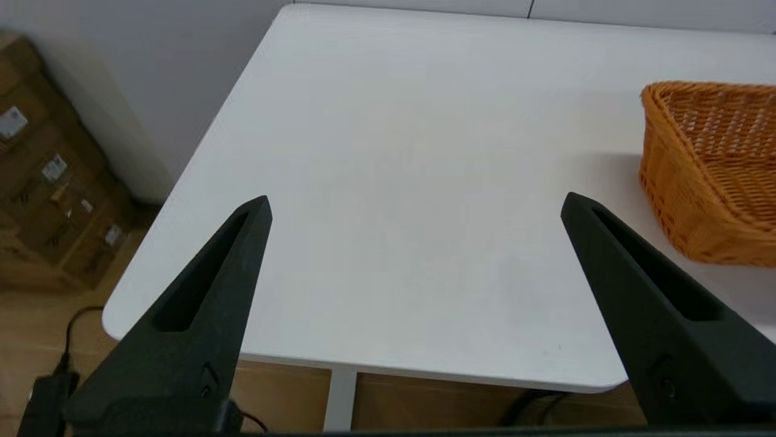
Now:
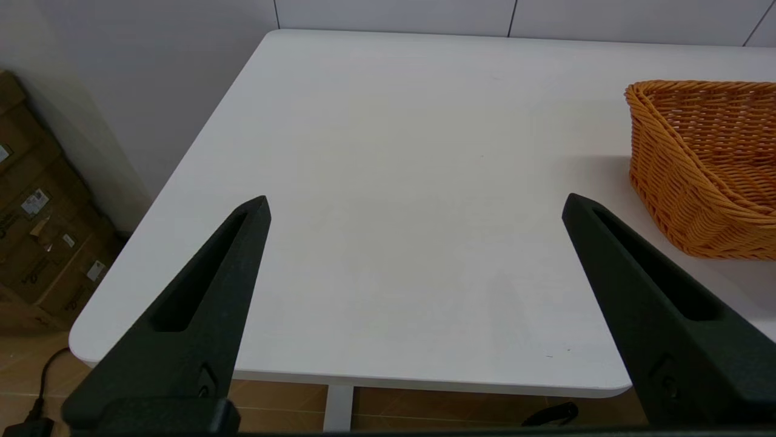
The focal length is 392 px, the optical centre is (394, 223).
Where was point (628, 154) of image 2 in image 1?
[640, 154]
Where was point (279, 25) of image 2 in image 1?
[294, 0]
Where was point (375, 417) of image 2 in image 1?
[380, 386]
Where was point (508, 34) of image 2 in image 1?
[528, 15]
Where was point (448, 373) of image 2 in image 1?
[450, 365]
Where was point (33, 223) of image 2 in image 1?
[53, 189]
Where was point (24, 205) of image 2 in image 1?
[44, 171]
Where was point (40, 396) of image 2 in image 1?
[66, 350]
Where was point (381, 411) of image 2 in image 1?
[384, 380]
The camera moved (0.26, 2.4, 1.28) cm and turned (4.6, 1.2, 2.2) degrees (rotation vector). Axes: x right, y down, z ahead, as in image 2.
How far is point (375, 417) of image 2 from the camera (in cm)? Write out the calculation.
Match in image 1: (380, 386)
Lens distortion: small
Without the rotation = (380, 386) rotated by (-4.6, -1.2, -2.2) degrees = (378, 425)
Shift in y = 425 − 417 = 8 px, too small to triangulate
Depth ≈ 89.8 cm
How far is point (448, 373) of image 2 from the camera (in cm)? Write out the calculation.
Match in image 1: (450, 365)
Lens distortion: small
Without the rotation = (450, 365) rotated by (-4.6, -1.2, -2.2) degrees = (450, 399)
Shift in y = 399 − 373 = 26 px
Pixels from centre = 399 − 223 = 176 px
Depth = (focal length × move down − pixels from centre × move ahead) ÷ shift = (392 × 2.4 − 176 × 1.28) ÷ 26 = (940.8 − 225.28) ÷ 26 = 715.52 ÷ 26 = 27.5 cm
